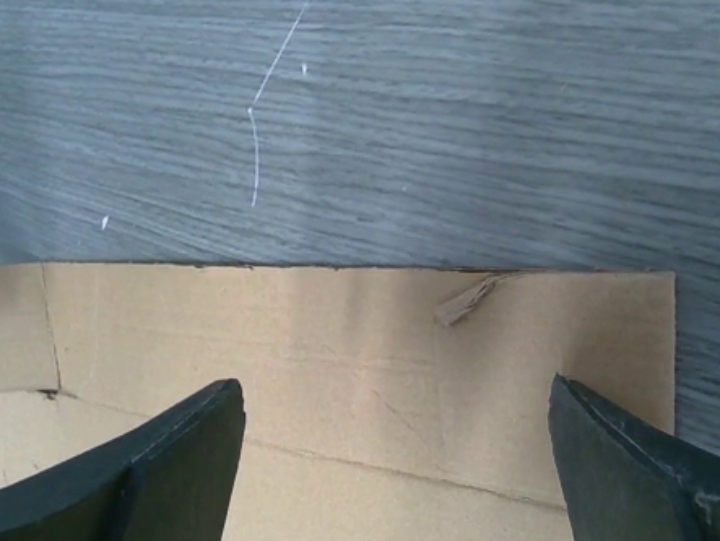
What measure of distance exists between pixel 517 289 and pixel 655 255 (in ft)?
0.108

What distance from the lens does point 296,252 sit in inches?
7.60

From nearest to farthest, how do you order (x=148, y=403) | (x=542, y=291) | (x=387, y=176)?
(x=542, y=291) → (x=387, y=176) → (x=148, y=403)

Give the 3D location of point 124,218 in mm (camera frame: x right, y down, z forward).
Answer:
(-86, -19, 241)

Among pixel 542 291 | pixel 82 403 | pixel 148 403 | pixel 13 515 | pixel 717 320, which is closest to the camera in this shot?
pixel 13 515

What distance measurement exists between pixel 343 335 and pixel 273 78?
7.6 cm

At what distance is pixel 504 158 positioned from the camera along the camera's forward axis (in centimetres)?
15.0

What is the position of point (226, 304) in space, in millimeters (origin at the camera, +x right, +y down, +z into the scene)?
(-44, 12, 214)

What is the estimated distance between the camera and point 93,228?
254 millimetres

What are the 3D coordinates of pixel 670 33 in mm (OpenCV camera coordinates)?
(62, -47, 125)

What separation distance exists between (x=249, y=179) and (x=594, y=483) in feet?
0.441

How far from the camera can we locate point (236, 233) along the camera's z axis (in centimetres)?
20.7

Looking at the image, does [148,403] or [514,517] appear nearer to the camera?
[514,517]

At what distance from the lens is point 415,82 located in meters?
0.161

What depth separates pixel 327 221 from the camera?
18.4 centimetres

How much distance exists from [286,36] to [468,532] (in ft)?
0.482

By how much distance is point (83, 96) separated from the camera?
0.243 m

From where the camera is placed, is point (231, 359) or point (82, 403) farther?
point (82, 403)

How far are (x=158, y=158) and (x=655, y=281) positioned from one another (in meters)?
0.165

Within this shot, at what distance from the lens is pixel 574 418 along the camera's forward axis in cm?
12.4

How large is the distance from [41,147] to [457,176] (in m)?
0.187

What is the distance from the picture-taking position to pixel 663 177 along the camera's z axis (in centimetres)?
13.0

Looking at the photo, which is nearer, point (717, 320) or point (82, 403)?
point (717, 320)
